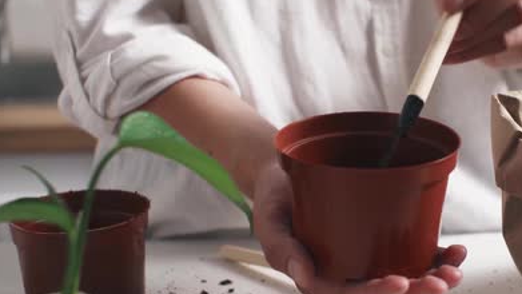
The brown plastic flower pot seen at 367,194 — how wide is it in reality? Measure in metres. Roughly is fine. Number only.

0.12

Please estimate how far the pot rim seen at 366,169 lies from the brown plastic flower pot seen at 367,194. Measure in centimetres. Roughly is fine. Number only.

2

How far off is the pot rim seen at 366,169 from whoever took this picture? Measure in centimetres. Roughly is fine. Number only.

75

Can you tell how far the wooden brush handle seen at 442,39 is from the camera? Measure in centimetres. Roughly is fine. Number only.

84

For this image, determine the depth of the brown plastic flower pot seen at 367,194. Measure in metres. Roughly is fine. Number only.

0.76

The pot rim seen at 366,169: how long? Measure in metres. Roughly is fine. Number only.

0.12

